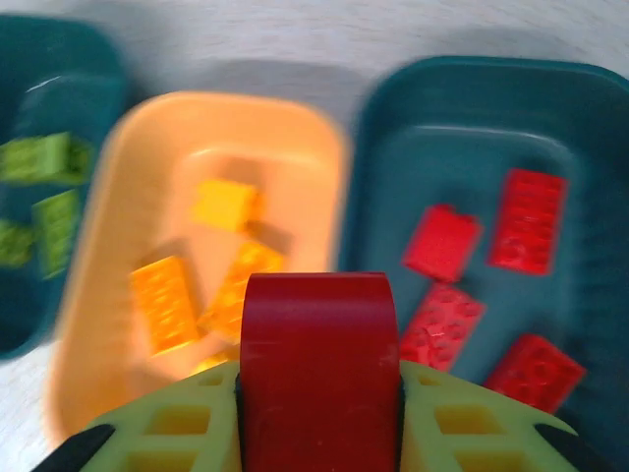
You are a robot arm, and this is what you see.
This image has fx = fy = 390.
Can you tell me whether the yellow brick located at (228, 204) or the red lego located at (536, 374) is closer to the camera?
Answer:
red lego
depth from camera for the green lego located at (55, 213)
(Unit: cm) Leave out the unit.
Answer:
30.9
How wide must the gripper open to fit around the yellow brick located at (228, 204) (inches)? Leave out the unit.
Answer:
1.7
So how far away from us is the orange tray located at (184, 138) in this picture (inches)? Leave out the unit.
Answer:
11.3
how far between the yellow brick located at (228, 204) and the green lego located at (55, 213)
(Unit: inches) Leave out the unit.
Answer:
6.3
